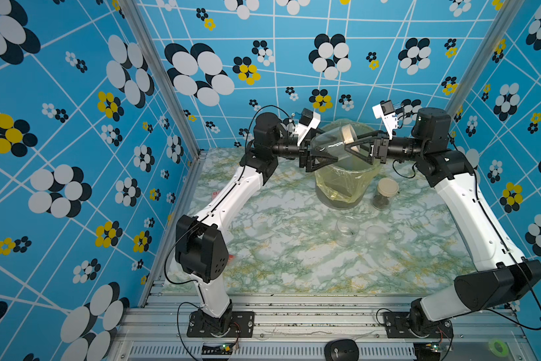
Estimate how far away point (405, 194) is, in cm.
106.4
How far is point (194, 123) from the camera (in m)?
1.134
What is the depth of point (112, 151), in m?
0.720
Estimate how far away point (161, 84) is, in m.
0.944
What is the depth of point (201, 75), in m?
0.953
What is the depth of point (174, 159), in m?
1.065
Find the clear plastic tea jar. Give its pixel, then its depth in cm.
(347, 227), 96.1 cm
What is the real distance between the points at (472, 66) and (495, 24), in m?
0.137
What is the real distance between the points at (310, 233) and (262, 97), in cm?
60.7
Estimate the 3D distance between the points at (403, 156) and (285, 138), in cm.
30.1
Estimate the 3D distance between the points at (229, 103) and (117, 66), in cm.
40.5
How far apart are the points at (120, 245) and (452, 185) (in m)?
0.926
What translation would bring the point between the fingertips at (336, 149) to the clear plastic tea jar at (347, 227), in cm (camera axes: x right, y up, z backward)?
9.2, -27.8, -30.4
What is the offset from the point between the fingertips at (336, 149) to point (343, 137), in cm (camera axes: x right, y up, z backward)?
0.7, 2.4, 5.3
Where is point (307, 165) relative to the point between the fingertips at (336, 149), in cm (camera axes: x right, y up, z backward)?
-8.2, -4.5, 3.5
